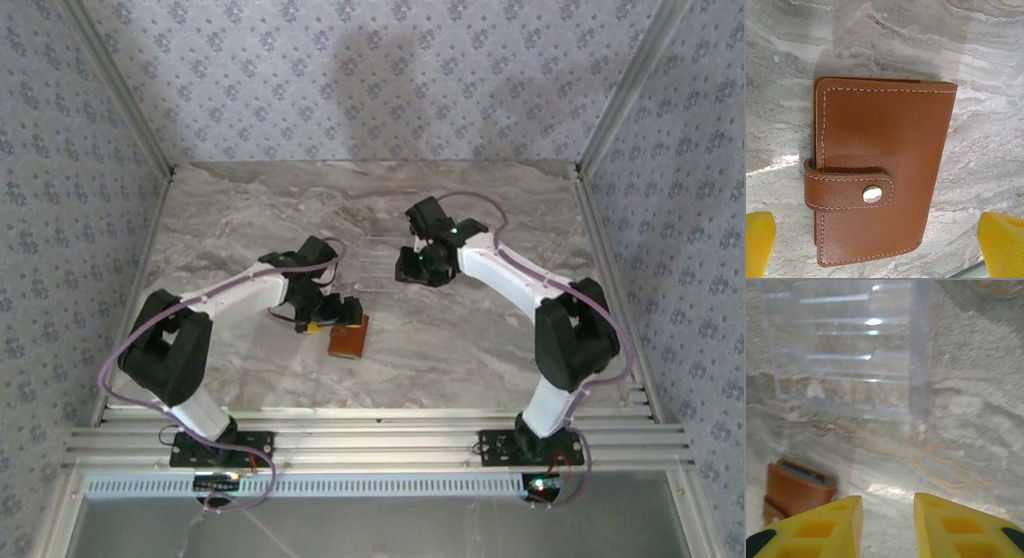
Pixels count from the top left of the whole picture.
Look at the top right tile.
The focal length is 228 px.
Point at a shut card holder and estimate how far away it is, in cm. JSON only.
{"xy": [884, 145], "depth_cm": 10.9}
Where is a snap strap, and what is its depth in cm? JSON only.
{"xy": [849, 188], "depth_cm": 10.9}
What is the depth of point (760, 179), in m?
0.12
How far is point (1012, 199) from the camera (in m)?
0.22
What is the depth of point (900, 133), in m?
0.11
